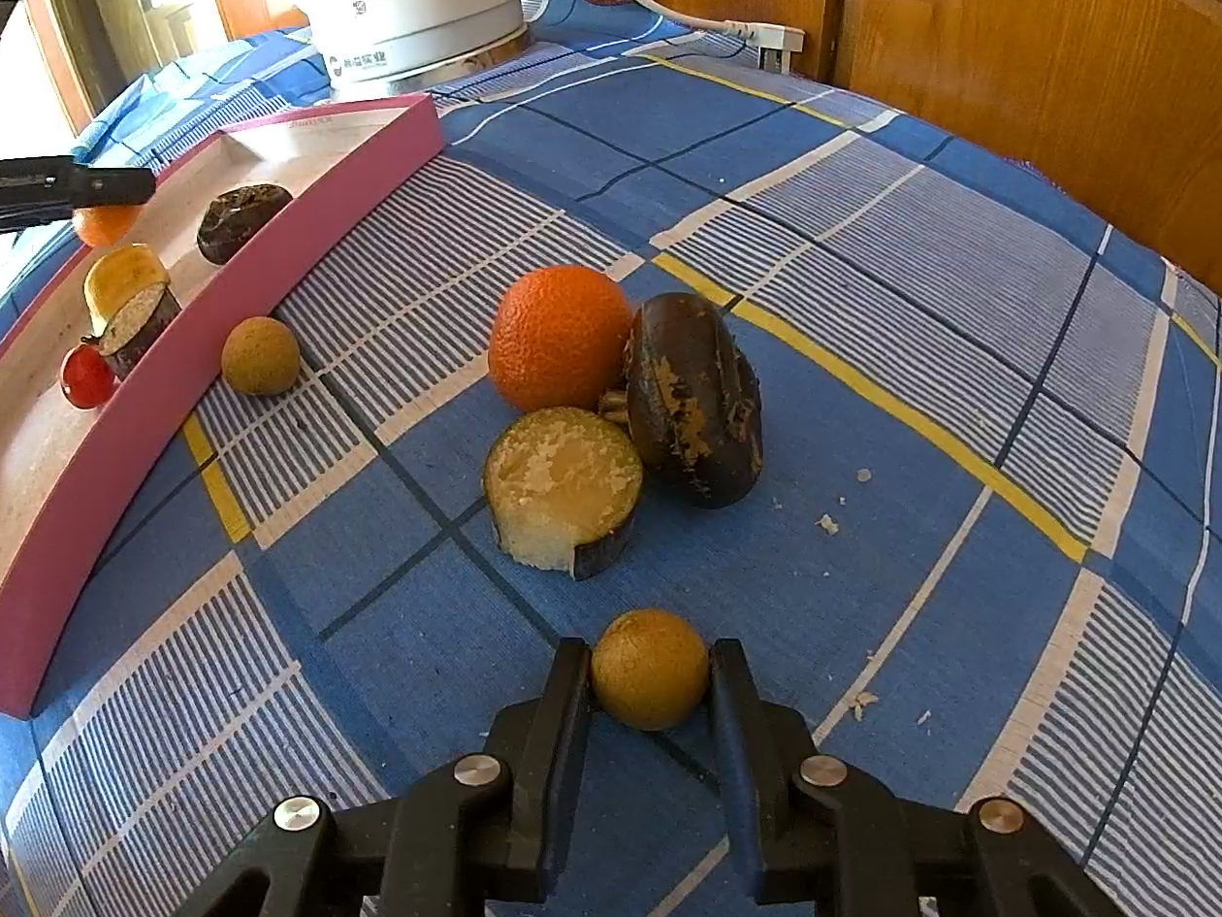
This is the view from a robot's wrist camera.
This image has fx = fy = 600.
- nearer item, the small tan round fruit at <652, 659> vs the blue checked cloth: The small tan round fruit.
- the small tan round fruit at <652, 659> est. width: 2.2 cm.
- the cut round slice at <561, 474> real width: 3.2 cm.
